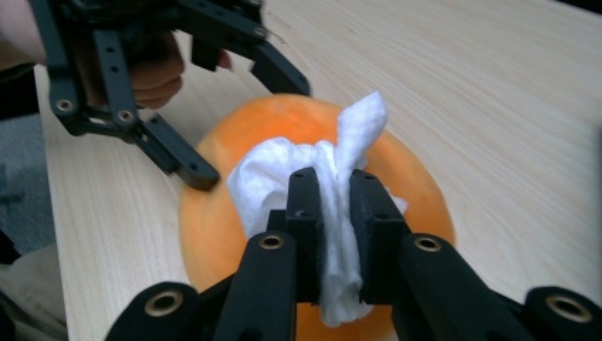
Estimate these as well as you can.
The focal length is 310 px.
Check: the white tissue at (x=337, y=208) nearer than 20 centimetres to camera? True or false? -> True.
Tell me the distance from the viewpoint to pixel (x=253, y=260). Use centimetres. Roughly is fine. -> 6 centimetres.
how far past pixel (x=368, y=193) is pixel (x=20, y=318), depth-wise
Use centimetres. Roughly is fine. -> 17 centimetres.
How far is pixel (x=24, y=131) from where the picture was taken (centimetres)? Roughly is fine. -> 131 centimetres.
